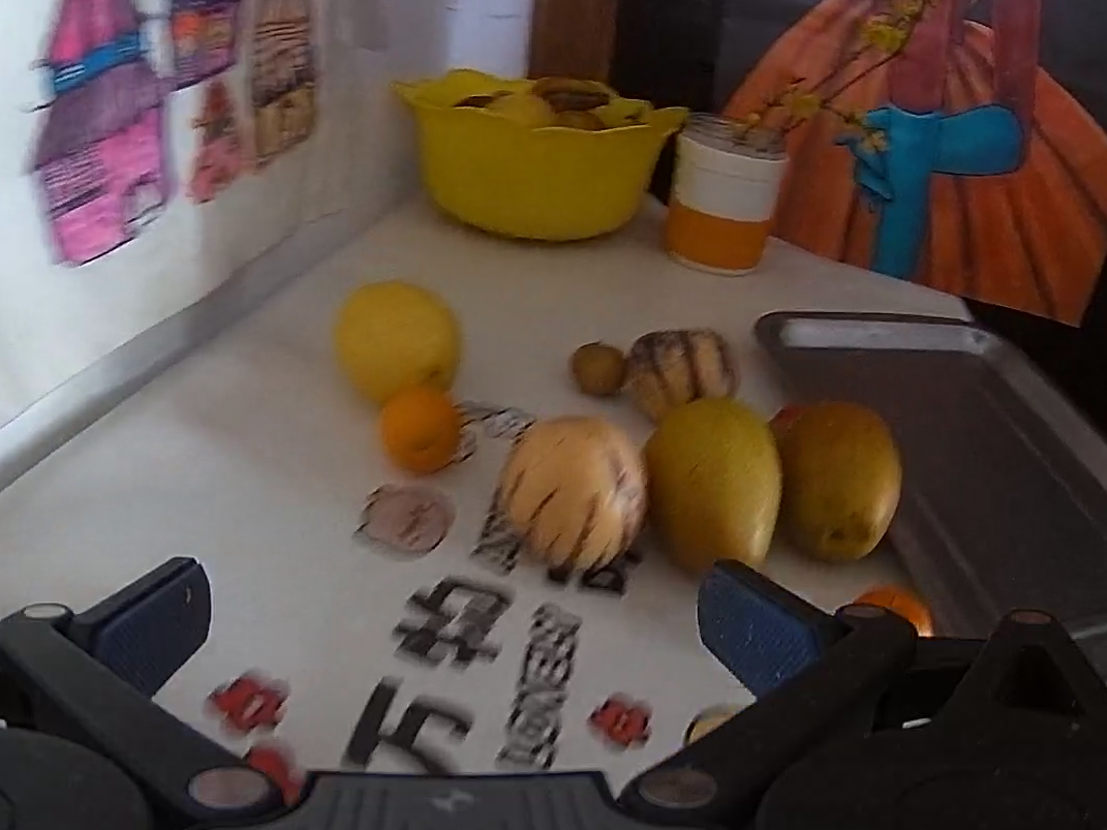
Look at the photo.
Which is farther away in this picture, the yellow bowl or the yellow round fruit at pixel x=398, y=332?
the yellow bowl
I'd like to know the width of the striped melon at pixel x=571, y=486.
2.0 in
